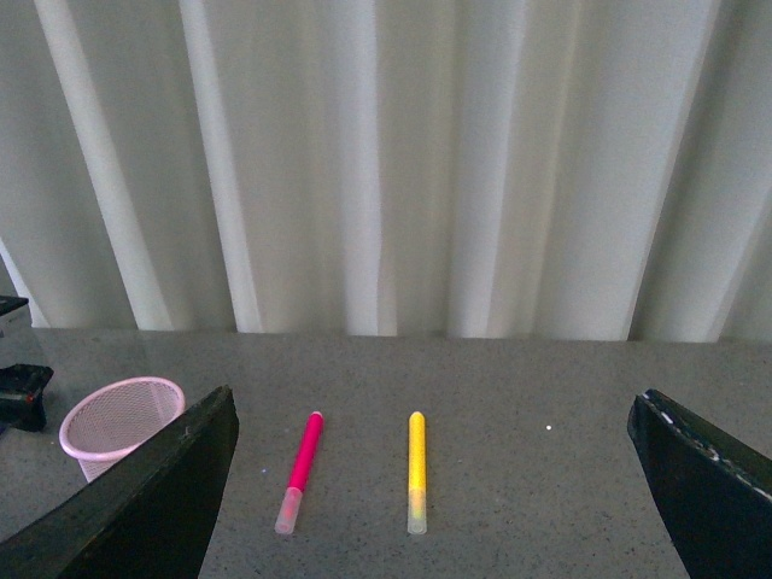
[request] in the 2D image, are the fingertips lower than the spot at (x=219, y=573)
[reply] No.
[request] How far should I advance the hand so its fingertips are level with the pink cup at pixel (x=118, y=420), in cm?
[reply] 21.7
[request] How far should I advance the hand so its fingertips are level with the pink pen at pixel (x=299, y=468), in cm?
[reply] 22.6
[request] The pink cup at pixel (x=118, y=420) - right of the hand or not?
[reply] No.
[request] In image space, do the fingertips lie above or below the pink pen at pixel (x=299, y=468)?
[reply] Above.
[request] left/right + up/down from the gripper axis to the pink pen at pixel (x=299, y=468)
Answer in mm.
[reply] 88 left, 289 down
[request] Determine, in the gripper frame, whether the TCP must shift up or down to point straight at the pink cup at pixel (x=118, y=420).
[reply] down
